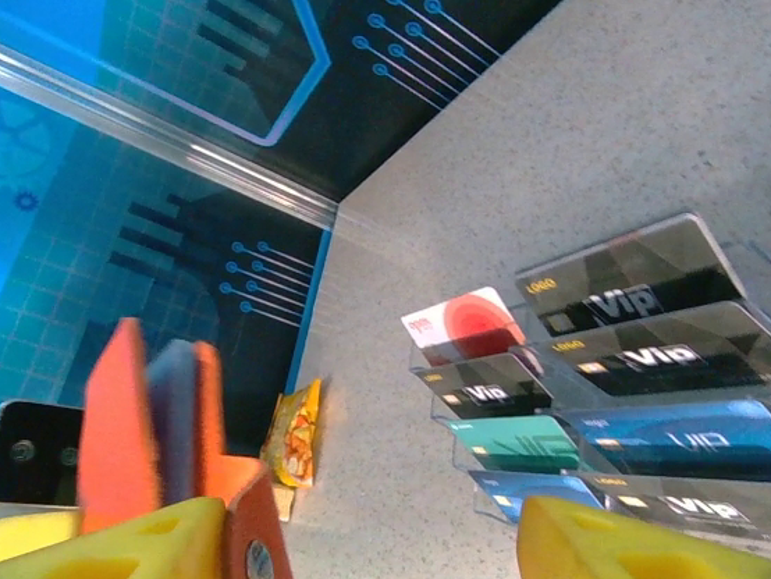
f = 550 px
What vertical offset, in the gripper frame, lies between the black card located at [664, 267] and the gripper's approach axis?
Shift 0.3 cm up to line up.
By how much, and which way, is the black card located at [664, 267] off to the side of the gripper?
10.7 cm to the right.
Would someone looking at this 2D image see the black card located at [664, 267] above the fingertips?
Yes.
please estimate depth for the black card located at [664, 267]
Close to 19.6 cm.
